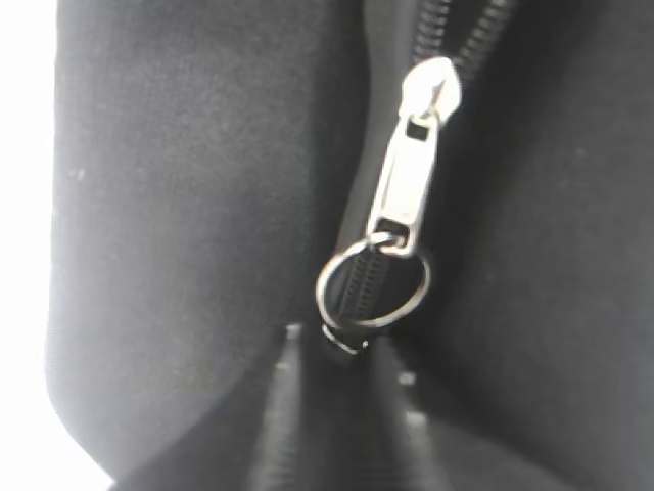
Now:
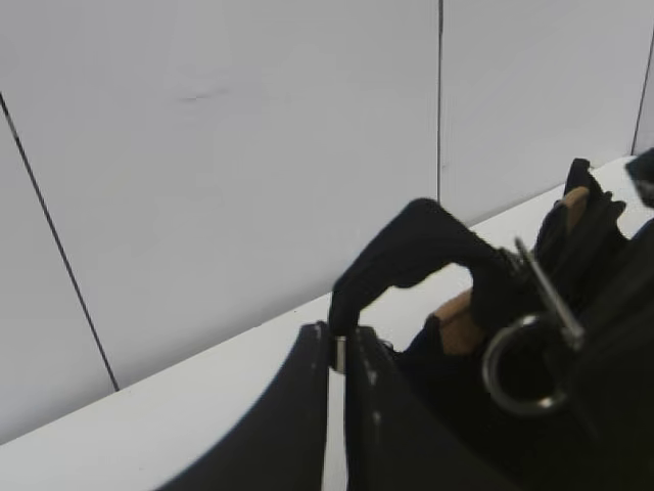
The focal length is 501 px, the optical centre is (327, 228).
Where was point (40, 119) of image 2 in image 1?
out of view
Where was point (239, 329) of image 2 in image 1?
out of view
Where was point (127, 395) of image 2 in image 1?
out of view
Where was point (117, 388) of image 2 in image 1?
out of view
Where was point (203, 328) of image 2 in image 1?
out of view
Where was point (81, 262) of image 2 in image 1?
out of view
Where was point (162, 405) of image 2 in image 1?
out of view
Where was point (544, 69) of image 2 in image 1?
out of view
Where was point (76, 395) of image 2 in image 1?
out of view
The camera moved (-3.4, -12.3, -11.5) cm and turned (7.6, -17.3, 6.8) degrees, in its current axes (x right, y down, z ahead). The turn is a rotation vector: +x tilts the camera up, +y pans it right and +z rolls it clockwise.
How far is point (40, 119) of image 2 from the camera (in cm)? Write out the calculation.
In image 1: out of view, so can't triangulate
Depth ≈ 33.0 cm
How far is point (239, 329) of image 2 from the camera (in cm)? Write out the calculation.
In image 1: out of view, so can't triangulate
Depth ≈ 48.4 cm
